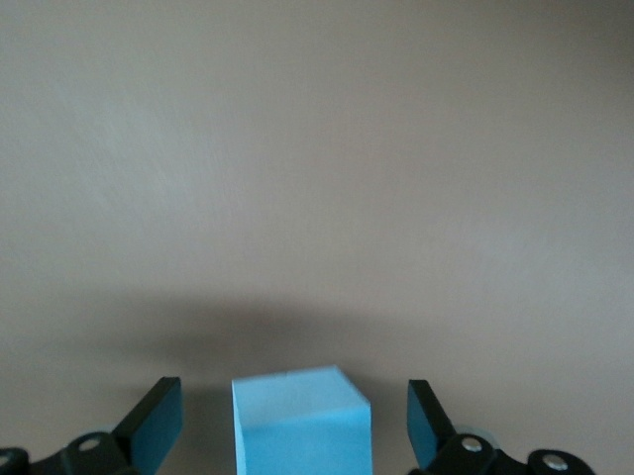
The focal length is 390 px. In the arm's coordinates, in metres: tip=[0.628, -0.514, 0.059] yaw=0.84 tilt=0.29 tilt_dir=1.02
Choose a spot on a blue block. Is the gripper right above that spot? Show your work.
Blue block: pixel (299, 421)
Spot straight below the gripper: (274, 348)
Gap right in the picture ≈ -0.001 m
Gap up in the picture ≈ -0.011 m
Picture right, in the arm's axes = (cos(yaw), sin(yaw)) = (cos(0.84), sin(0.84)) = (0.667, 0.745)
Picture up, in the arm's axes = (-sin(yaw), cos(yaw)) = (-0.745, 0.667)
Move = gap right · picture right + gap up · picture up = -0.001 · (0.667, 0.745) + (-0.011) · (-0.745, 0.667) = (0.008, -0.008) m
Goal = tip + move = (0.628, -0.514) + (0.008, -0.008) = (0.636, -0.522) m
Length of the move = √(0.008² + (-0.008)²) = 0.011 m
Lined up (within 0.02 m)? 0.011 < 0.02, so yes
